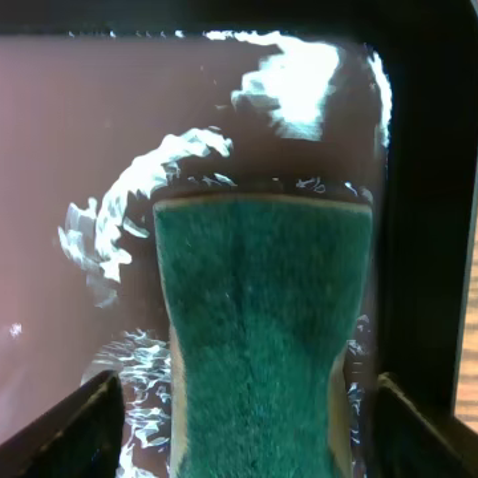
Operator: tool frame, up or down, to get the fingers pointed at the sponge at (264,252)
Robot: up
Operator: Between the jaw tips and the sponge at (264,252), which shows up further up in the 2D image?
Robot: The sponge at (264,252)
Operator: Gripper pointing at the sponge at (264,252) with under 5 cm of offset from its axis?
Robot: Yes
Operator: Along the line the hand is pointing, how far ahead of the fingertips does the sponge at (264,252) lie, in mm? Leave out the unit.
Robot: 16
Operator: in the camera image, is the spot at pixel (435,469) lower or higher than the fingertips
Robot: Lower
